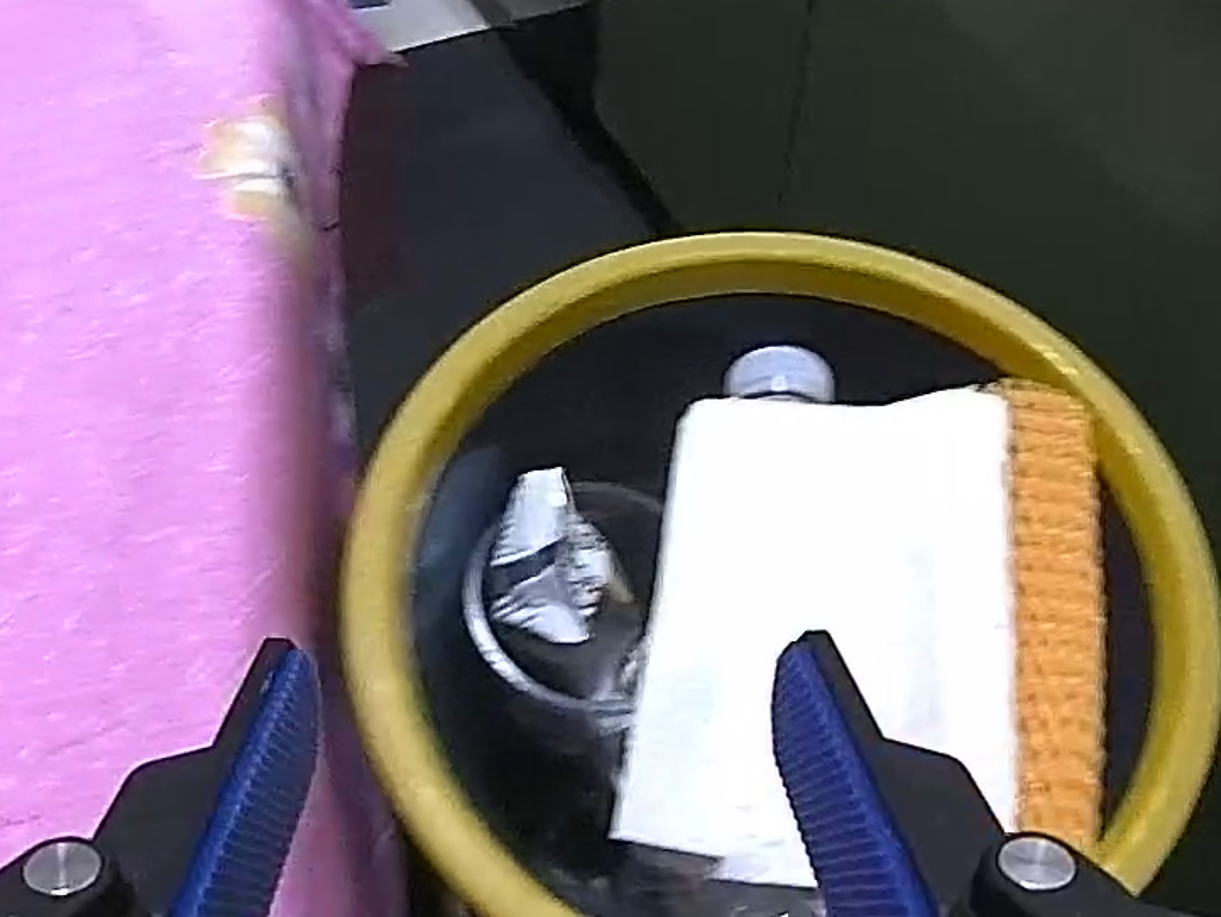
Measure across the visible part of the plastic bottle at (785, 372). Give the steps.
Physical size ≈ 3.3 cm
Edge pixels: (728, 369), (834, 375)
Apparent size = √((834 − 728)² + (375 − 369)²) = 106 px
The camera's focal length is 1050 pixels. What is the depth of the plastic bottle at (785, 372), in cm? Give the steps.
Depth = focal length × physical size / apparent size = 1050 × 3.3 / 106 = 32.7 cm
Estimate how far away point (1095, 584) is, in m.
0.240
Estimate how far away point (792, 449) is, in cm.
26.7
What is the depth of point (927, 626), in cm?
23.0
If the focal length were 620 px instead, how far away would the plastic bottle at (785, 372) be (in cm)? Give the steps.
Depth = focal length × physical size / apparent size = 620 × 3.3 / 106 = 19.3 cm
